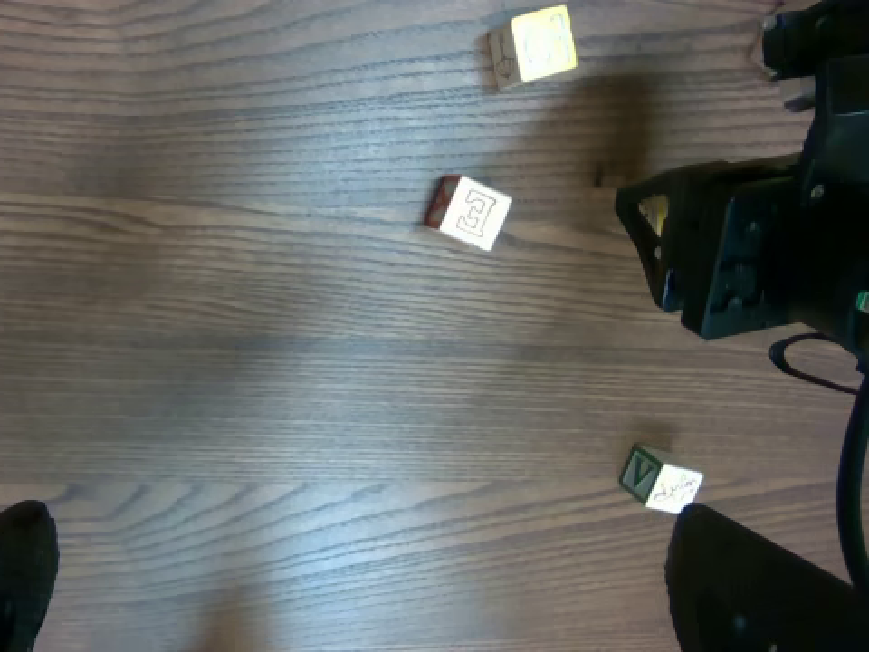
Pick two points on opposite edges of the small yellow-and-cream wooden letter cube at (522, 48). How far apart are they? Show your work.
Real span: about 3.9 cm
Edge pixels: (492, 57), (571, 36)
Apparent span = sqrt((571 - 492)^2 + (57 - 36)^2) = 82 px
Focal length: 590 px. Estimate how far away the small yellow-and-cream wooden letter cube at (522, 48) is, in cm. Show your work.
Distance from the camera = focal length * real span / apparent span = 590 * 3.9 / 82 = 28.1 cm
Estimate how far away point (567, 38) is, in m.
0.285
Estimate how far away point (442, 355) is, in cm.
34.9
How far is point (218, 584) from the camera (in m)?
0.365
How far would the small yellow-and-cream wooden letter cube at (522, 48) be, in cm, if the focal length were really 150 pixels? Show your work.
Distance from the camera = focal length * real span / apparent span = 150 * 3.9 / 82 = 7.1 cm
